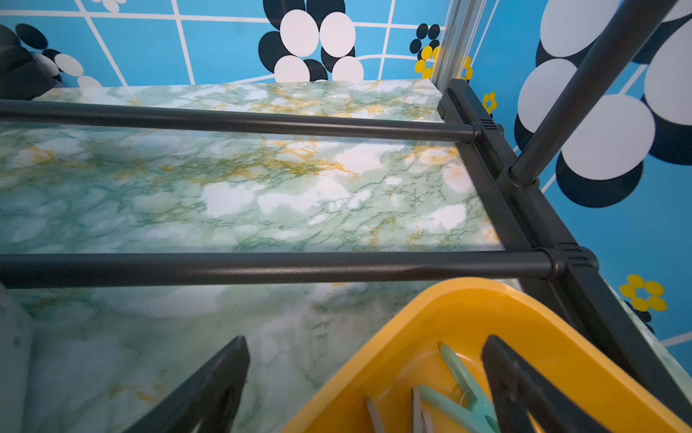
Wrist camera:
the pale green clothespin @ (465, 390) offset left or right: 2.3 inches right
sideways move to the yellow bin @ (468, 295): 2.0 inches right
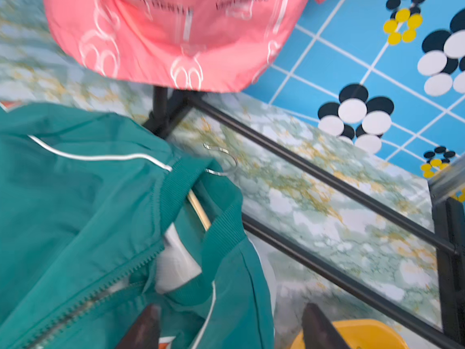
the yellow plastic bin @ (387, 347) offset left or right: 7.3 inches right
